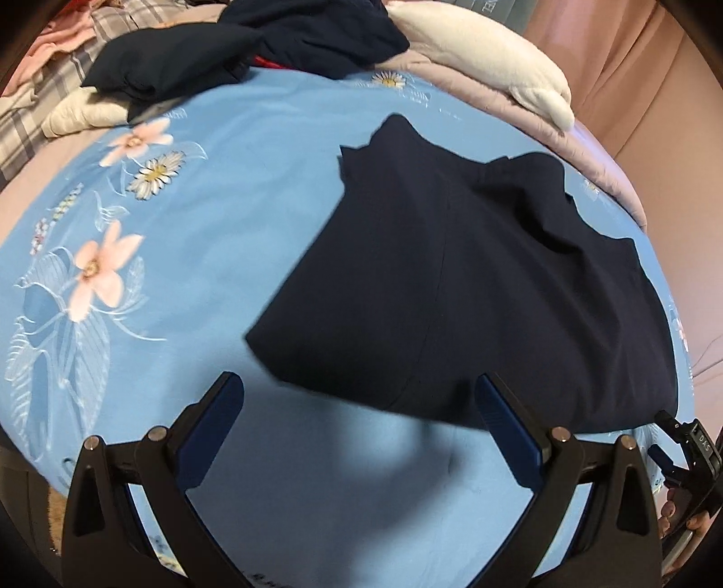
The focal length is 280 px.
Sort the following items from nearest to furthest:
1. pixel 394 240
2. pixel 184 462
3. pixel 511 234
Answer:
pixel 184 462
pixel 394 240
pixel 511 234

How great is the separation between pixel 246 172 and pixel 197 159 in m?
0.062

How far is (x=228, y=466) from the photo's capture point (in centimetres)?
10.9

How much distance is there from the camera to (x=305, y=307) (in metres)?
0.151

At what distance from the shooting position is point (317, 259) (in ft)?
0.550

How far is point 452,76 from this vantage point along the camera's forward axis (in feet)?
1.536

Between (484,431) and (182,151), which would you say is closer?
(484,431)

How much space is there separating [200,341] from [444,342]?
139mm

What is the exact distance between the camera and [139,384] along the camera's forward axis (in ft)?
0.372

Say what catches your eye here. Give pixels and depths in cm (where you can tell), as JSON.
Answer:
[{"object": "dark navy garment", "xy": [452, 290], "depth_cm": 16.6}, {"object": "white plush toy", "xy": [488, 59]}, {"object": "pink quilt", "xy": [601, 168]}, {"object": "blue flowered sheet", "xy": [217, 235], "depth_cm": 17.5}]

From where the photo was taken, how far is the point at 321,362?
0.140 metres

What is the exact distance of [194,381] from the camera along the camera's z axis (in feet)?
0.410

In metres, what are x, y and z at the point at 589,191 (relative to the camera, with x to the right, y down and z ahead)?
(0.572, -0.264, 0.484)

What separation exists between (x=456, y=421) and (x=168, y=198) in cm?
27.0

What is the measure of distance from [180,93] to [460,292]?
1.395 feet

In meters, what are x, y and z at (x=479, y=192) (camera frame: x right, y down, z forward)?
(0.110, -0.097, 0.231)

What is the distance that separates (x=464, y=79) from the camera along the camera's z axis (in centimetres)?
47.0

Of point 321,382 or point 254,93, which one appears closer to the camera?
point 321,382
